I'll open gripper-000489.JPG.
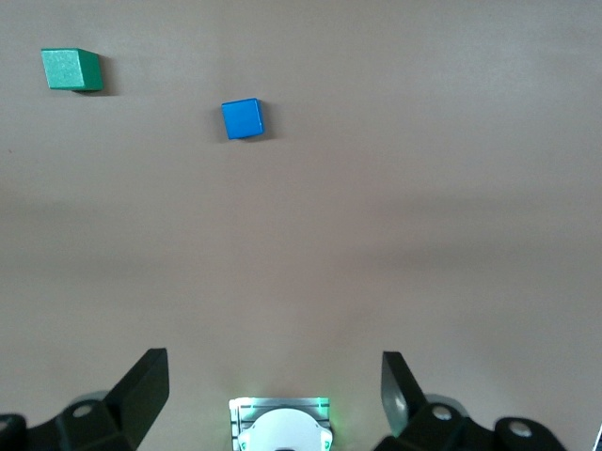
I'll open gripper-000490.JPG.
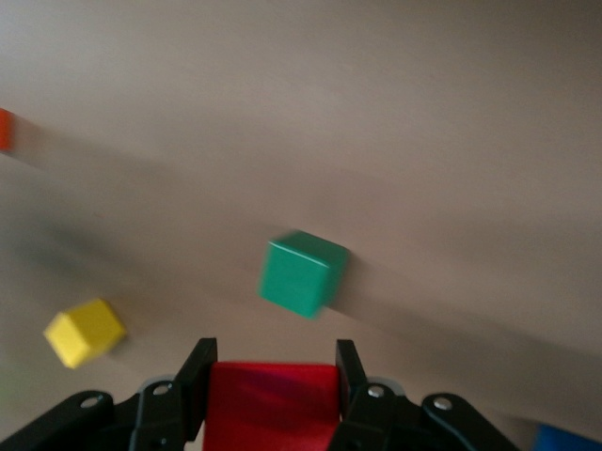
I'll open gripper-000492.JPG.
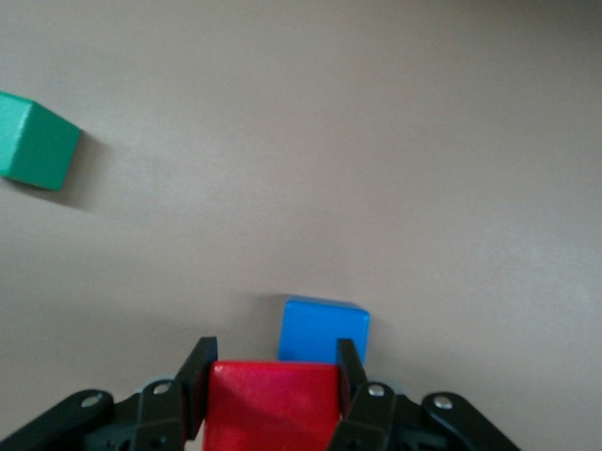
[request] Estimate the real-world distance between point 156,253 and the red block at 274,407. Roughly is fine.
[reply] 161 millimetres
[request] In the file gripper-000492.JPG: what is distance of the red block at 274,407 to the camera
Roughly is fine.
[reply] 136 millimetres
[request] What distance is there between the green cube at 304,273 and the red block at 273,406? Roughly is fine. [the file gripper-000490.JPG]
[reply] 135 millimetres
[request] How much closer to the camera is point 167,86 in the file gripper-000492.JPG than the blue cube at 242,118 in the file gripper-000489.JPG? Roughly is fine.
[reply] 238 millimetres
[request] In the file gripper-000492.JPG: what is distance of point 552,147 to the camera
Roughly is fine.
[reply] 271 millimetres
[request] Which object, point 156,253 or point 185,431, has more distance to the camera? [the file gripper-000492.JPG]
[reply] Point 156,253
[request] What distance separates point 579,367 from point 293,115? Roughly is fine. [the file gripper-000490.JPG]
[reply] 284 millimetres
